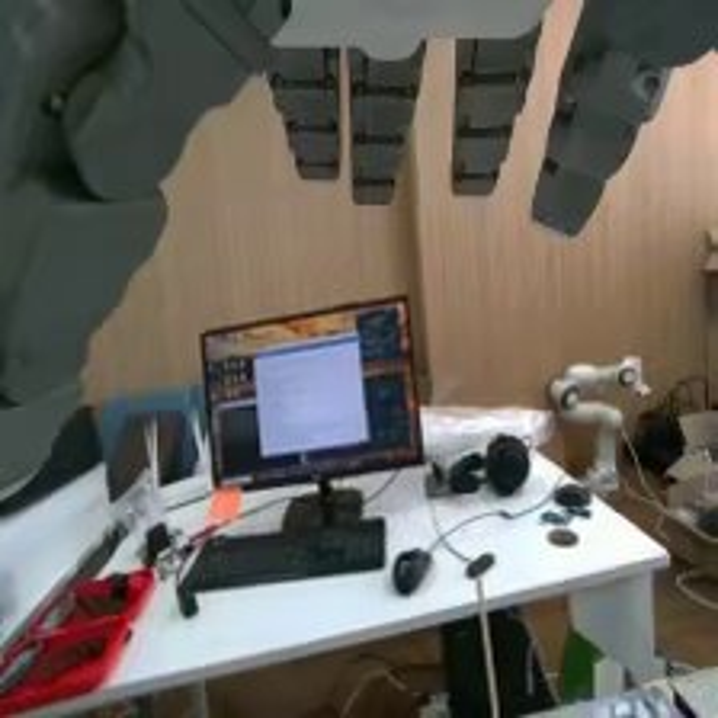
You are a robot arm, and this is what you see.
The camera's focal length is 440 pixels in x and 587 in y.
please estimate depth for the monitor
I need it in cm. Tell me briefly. 109.6cm.
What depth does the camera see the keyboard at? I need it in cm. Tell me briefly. I'd say 96.1cm.
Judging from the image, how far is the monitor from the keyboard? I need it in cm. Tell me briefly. Around 28.4cm, point to point.
